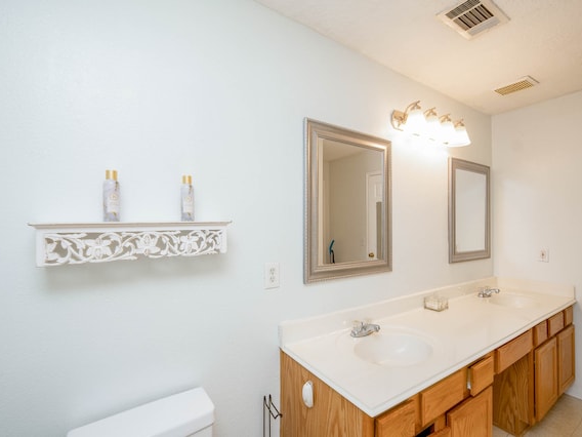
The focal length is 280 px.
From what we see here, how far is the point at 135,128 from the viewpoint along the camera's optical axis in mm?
1022

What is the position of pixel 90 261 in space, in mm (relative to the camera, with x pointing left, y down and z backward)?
(613, 130, -852)

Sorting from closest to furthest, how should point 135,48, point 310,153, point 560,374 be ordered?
point 135,48
point 310,153
point 560,374

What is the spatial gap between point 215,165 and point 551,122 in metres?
2.73

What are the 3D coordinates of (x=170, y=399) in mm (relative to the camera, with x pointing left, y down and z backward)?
(443, 665, -1029)

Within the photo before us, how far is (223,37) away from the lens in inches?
47.6

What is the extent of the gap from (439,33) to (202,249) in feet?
5.28

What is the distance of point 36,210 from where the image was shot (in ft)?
2.85

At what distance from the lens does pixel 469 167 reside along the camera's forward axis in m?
2.35

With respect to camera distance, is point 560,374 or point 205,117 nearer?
point 205,117

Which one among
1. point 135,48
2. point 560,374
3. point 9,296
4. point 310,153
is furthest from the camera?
point 560,374

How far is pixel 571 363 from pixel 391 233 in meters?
1.82

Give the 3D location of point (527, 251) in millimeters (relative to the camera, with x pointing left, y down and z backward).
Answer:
(-2001, 284, -2435)

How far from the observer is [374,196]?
170cm

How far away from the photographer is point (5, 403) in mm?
828

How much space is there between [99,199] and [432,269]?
2.02 metres

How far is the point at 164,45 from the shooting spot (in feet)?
3.55

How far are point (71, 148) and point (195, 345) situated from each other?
0.84 meters

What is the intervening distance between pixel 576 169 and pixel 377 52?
6.12 feet

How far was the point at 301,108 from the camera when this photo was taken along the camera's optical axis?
4.66 ft

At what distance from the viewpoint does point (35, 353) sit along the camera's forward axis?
2.82ft

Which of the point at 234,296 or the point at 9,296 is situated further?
the point at 234,296

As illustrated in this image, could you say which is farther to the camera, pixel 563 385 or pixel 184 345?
pixel 563 385
